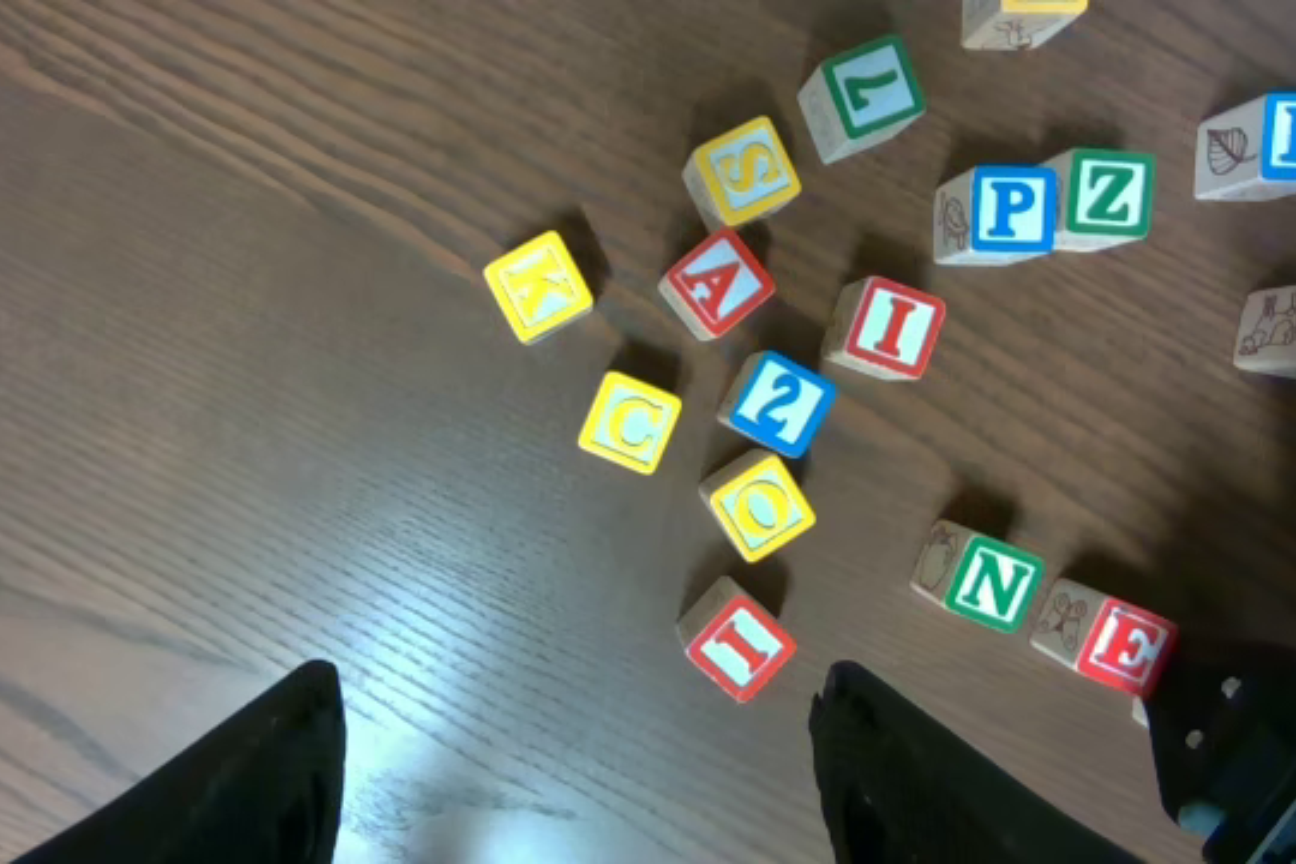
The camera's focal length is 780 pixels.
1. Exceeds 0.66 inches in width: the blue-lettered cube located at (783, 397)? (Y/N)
Y
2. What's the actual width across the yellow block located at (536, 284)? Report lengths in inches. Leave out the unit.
1.2
